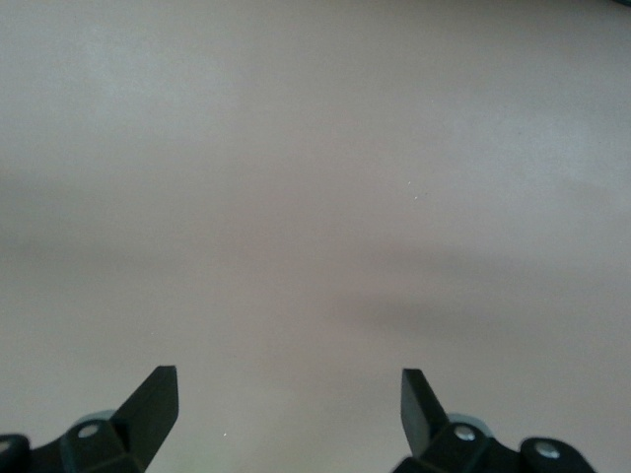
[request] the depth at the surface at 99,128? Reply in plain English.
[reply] In this image, the depth of the surface at 99,128 is roughly 0.505 m.
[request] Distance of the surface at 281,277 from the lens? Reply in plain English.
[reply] From the lens, the surface at 281,277 is about 0.555 m away.
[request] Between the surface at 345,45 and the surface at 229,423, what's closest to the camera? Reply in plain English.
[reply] In this photo, of the surface at 345,45 and the surface at 229,423, the one closer to the camera is the surface at 345,45.
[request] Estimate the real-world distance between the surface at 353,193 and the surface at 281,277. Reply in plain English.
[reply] The distance from the surface at 353,193 to the surface at 281,277 is 0.159 m.
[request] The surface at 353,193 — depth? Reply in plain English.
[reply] The distance between the lens and the surface at 353,193 is 0.532 m.
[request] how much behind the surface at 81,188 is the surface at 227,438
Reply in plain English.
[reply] From the viewpoint, the surface at 227,438 is farther than the surface at 81,188 by approximately 0.089 m.
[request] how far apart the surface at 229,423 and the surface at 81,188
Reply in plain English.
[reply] Between the surface at 229,423 and the surface at 81,188, the distance is 0.415 m.
